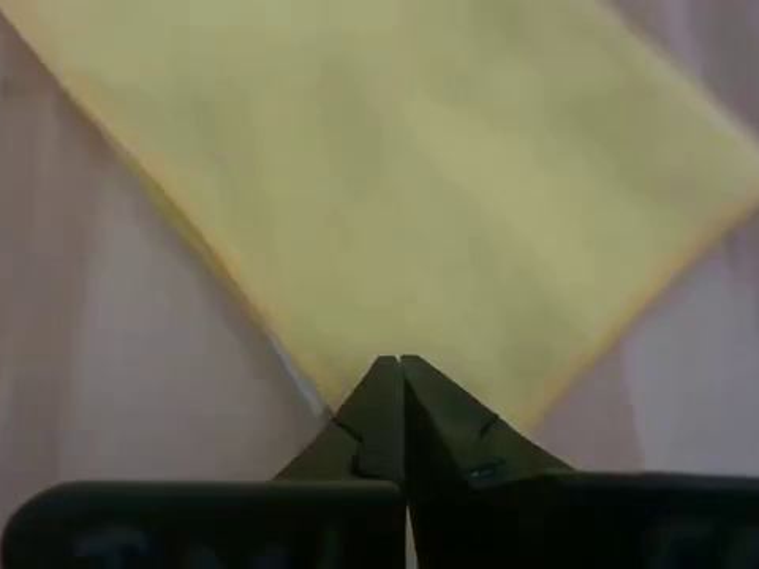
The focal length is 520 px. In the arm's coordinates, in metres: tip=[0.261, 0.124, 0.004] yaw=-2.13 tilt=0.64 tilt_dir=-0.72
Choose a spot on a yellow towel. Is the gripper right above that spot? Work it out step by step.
Yellow towel: pixel (445, 173)
Going straight down, the gripper lands at: (375, 382)
Error right in the picture ≈ 0.020 m
Error up in the picture ≈ 0.057 m
Picture right, in the arm's axes = (cos(yaw), sin(yaw)) = (cos(-2.13), sin(-2.13)) = (-0.531, -0.848)
Picture up, in the arm's axes = (-sin(yaw), cos(yaw)) = (0.848, -0.531)
Move = error right × picture right + error up × picture up = 0.020 × (-0.531, -0.848) + 0.057 × (0.848, -0.531) = (0.038, -0.047) m
New position = tip + move = (0.261, 0.124) + (0.038, -0.047) = (0.299, 0.077) m
Length of the move = √(0.038² + (-0.047)²) = 0.060 m
Lined up (within 0.02 m)? 0.060 ≥ 0.02, so no
